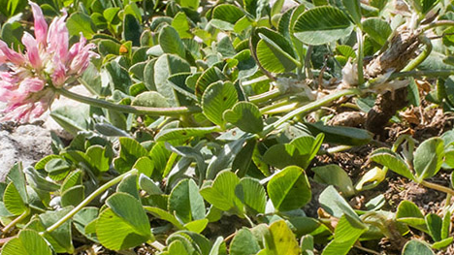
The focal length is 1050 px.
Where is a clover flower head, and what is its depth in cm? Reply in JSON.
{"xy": [36, 67], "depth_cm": 30.2}
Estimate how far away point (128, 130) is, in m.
0.34
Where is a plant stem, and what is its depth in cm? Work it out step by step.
Pixel: (124, 106)
Endpoints: (53, 88), (192, 113)
Size in the image = sqrt((192 - 53)^2 + (113 - 88)^2) = 141 px
Physical size: about 4.1 cm
Depth = focal length * physical size / size in the image = 1050 * 4.1 / 141 = 30.5 cm
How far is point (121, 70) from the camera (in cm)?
35.4
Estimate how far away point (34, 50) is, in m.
0.30
